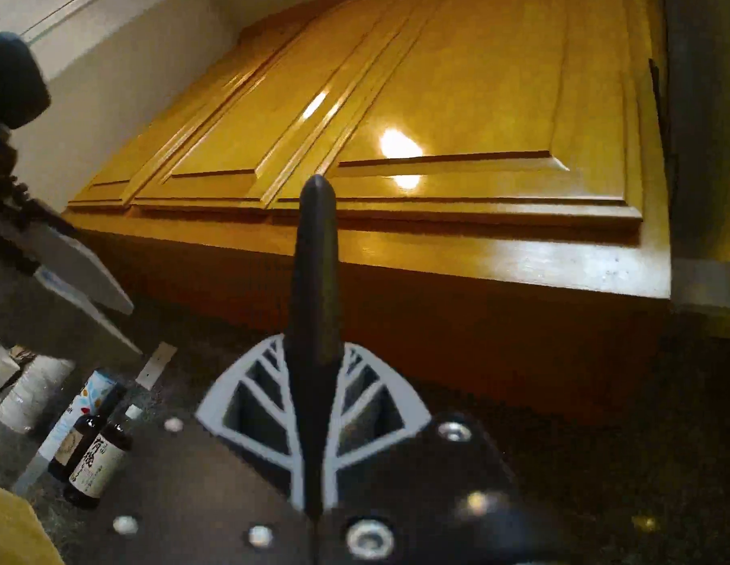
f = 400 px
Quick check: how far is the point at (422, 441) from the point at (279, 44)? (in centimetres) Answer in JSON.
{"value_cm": 128.3}
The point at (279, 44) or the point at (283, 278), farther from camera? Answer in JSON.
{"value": "point at (279, 44)"}
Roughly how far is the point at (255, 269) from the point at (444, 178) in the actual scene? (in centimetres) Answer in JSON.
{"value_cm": 28.9}
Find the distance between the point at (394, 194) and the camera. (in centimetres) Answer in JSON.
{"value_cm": 42.3}
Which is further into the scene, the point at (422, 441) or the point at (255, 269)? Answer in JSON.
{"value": "point at (255, 269)"}
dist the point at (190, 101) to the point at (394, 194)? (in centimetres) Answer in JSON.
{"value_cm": 99.0}
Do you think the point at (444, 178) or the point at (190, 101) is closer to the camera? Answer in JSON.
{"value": "point at (444, 178)"}
